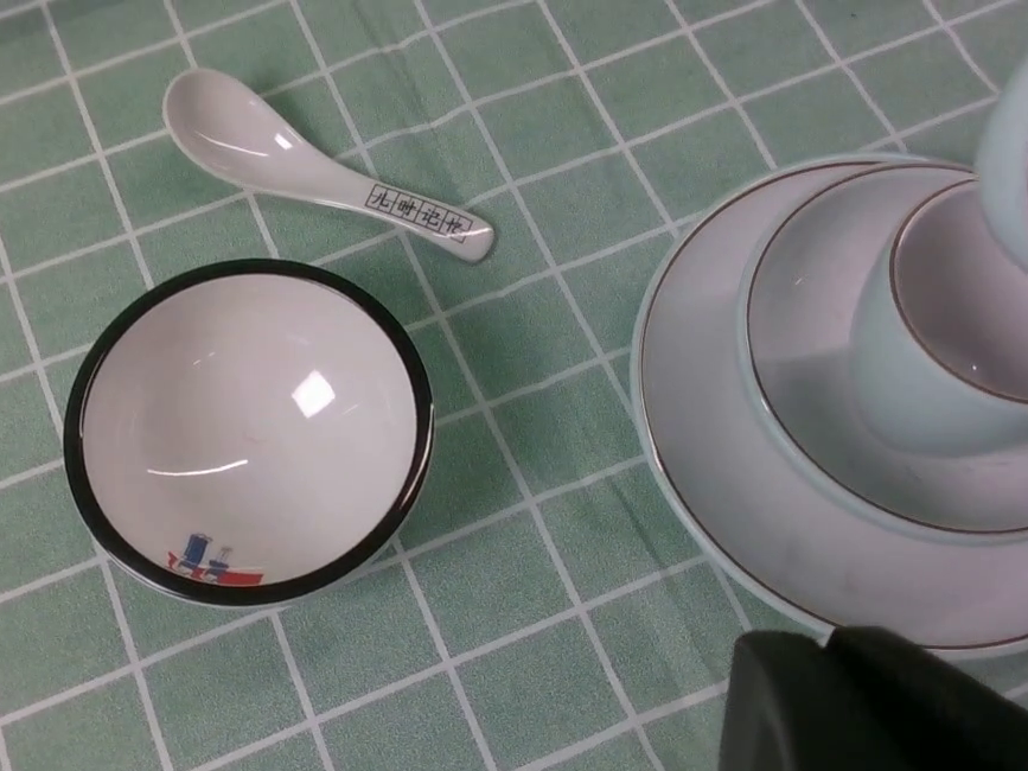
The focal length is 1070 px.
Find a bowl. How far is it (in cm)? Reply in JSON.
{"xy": [251, 411], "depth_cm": 36.1}
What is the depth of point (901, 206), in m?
0.357
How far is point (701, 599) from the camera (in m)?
0.358
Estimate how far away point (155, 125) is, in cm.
42.9
